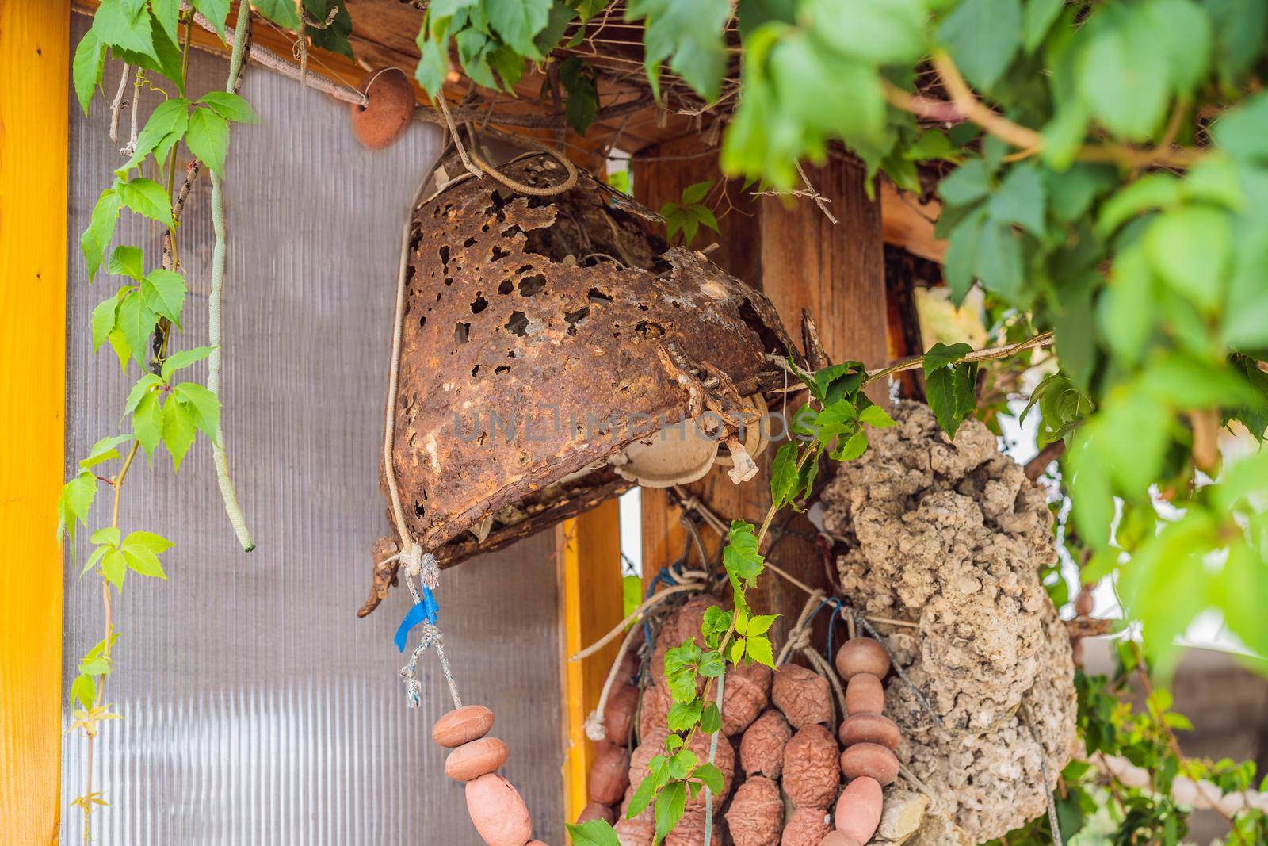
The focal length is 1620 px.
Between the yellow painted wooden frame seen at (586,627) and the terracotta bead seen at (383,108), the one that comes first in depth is the terracotta bead.
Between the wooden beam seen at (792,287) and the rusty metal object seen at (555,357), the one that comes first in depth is the rusty metal object.
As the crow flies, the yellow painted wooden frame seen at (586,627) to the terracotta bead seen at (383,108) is 0.49 metres.
